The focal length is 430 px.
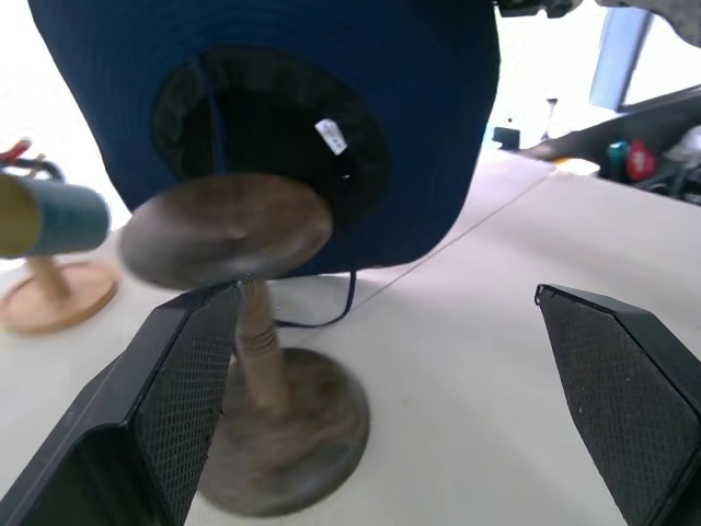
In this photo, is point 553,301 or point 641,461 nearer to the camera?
point 641,461

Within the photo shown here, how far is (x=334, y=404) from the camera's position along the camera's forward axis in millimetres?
338

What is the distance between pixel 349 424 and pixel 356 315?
0.426ft

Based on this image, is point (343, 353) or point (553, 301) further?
point (343, 353)

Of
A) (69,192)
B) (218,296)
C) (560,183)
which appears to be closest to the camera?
(218,296)

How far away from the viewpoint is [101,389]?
0.062 m

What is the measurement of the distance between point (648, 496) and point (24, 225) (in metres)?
0.423

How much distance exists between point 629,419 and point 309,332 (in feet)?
1.162

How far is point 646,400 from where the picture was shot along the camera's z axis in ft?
0.219

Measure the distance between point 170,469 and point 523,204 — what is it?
658 mm

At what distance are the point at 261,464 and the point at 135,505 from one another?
260mm

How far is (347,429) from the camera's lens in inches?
12.68

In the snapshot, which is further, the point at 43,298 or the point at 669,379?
the point at 43,298

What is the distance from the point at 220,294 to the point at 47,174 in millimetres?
429

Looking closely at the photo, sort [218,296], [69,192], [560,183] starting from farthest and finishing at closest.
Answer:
[560,183], [69,192], [218,296]

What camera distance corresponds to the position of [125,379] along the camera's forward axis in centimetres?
6.3

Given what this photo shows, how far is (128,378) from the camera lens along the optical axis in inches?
2.47

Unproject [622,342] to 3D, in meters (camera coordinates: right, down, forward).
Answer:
(0.047, 0.013, 0.073)

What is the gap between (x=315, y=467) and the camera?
11.75 inches

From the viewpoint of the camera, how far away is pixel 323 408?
334mm

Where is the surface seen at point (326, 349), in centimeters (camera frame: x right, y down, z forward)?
(-2.1, 7.7, 39.4)

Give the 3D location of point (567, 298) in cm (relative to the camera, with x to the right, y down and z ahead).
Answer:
(4.7, 0.7, 9.1)

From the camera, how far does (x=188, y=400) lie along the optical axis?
0.073m
